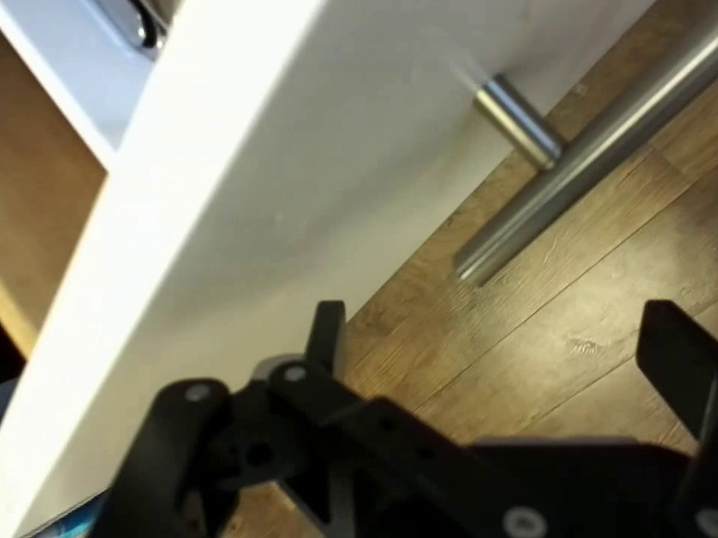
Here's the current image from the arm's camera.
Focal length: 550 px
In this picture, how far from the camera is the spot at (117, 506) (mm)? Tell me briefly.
The spot at (117, 506) sits about 83 millimeters away.
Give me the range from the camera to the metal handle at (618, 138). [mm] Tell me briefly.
Around 125 millimeters.
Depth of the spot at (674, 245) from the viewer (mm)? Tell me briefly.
897 millimeters from the camera.
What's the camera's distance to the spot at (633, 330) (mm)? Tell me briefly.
Approximately 964 millimeters.
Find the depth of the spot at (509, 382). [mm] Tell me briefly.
Roughly 1130 millimeters from the viewpoint.
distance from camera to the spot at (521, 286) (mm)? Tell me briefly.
1075 millimeters.
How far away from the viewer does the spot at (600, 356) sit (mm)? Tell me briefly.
About 1009 millimeters from the camera.
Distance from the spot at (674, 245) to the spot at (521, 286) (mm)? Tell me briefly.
285 millimeters or so.
